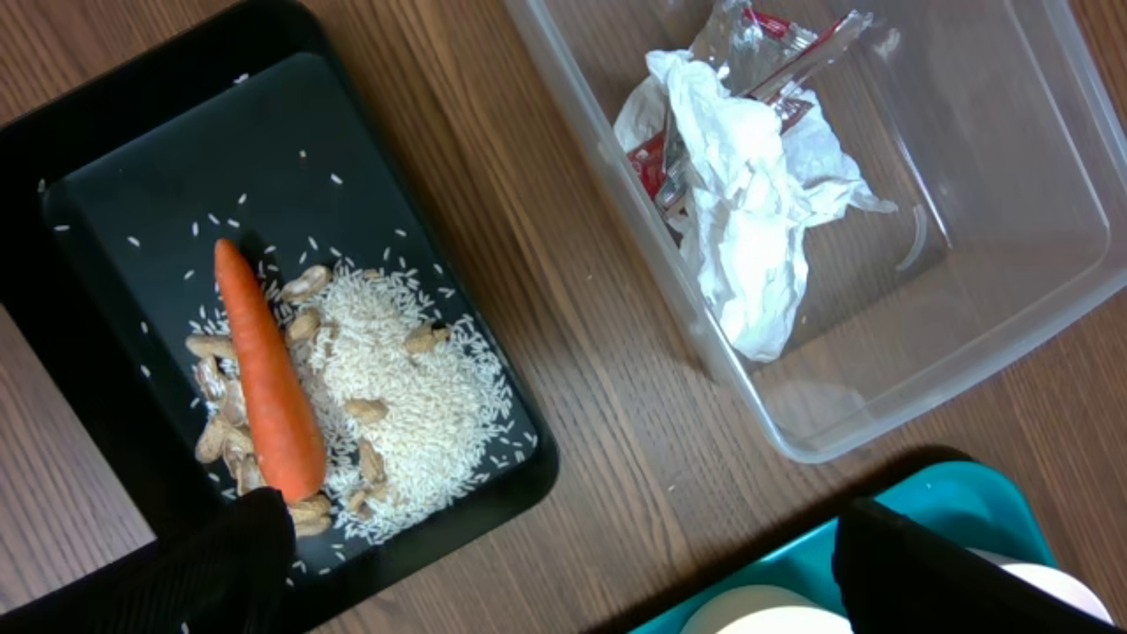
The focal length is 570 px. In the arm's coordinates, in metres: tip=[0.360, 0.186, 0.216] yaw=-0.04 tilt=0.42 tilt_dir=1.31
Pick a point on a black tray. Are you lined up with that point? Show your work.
Black tray: pixel (138, 157)
Where the gripper would land: (524, 362)
Offset right in the picture ≈ -0.197 m
Offset up in the picture ≈ 0.106 m
Picture right, in the arm's axes = (cos(yaw), sin(yaw)) = (cos(-0.04), sin(-0.04)) = (0.999, -0.040)
Picture up, in the arm's axes = (-sin(yaw), cos(yaw)) = (0.040, 0.999)
Move = offset right * picture right + offset up * picture up = -0.197 * (0.999, -0.040) + 0.106 * (0.040, 0.999) = (-0.193, 0.114) m
Target = tip + move = (0.360, 0.186) + (-0.193, 0.114) = (0.167, 0.300) m
Distance to move = sqrt((-0.193)^2 + 0.114^2) = 0.224 m
Lined up (within 0.02 m)? 0.224 >= 0.02, so no
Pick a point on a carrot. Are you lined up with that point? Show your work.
Carrot: pixel (279, 412)
Where the gripper would land: (524, 362)
Offset right in the picture ≈ -0.120 m
Offset up in the picture ≈ -0.022 m
Picture right, in the arm's axes = (cos(yaw), sin(yaw)) = (cos(-0.04), sin(-0.04)) = (0.999, -0.040)
Picture up, in the arm's axes = (-sin(yaw), cos(yaw)) = (0.040, 0.999)
Move = offset right * picture right + offset up * picture up = -0.120 * (0.999, -0.040) + (-0.022) * (0.040, 0.999) = (-0.121, -0.017) m
Target = tip + move = (0.360, 0.186) + (-0.121, -0.017) = (0.239, 0.169) m
Distance to move = sqrt((-0.121)^2 + (-0.017)^2) = 0.122 m
Lined up (within 0.02 m)? 0.122 >= 0.02, so no
